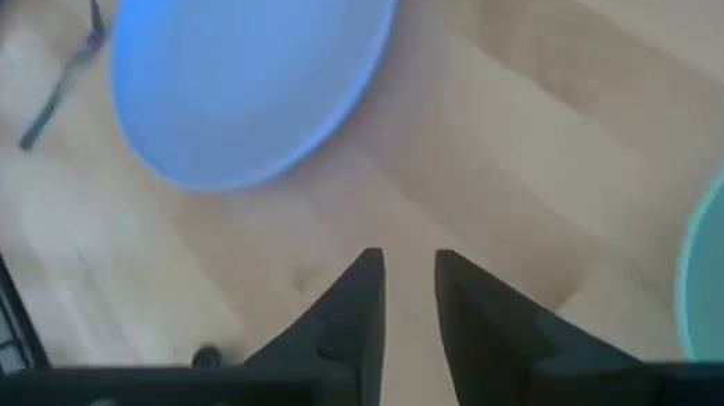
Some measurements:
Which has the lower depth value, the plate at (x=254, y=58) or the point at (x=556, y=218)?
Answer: It looks like the point at (x=556, y=218) is nearer.
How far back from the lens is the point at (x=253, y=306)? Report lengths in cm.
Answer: About 31.9 cm from the camera.
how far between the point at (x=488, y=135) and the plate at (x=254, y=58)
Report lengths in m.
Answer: Best guess: 0.187 m.
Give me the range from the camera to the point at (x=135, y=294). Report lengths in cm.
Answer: 36.9 cm from the camera.
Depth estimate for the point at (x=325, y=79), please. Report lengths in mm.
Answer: Roughly 309 mm from the viewpoint.
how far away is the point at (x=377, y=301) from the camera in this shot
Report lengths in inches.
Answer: It's roughly 3.2 in from the lens.
